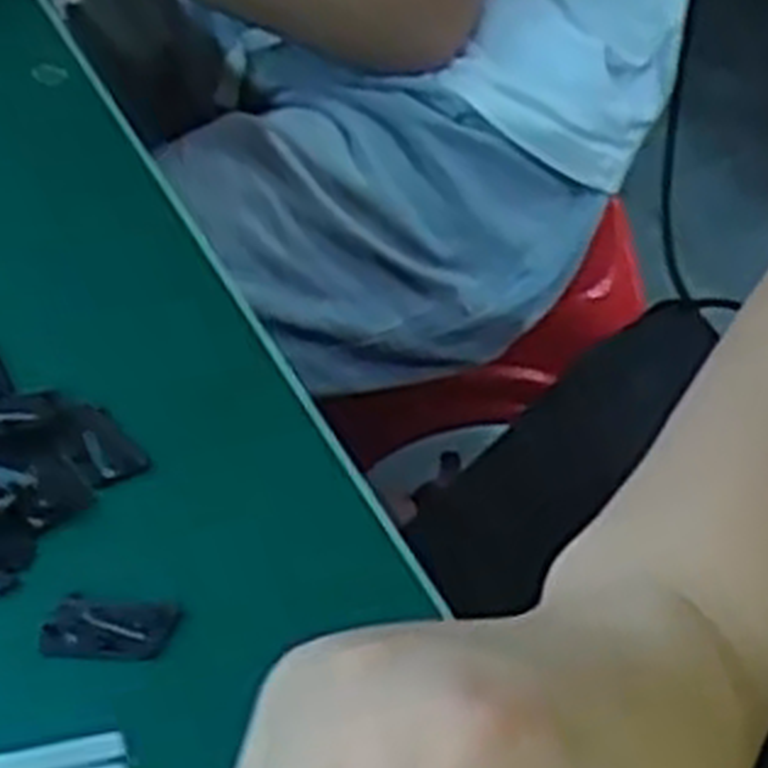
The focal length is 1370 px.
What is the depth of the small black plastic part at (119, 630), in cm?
35.9
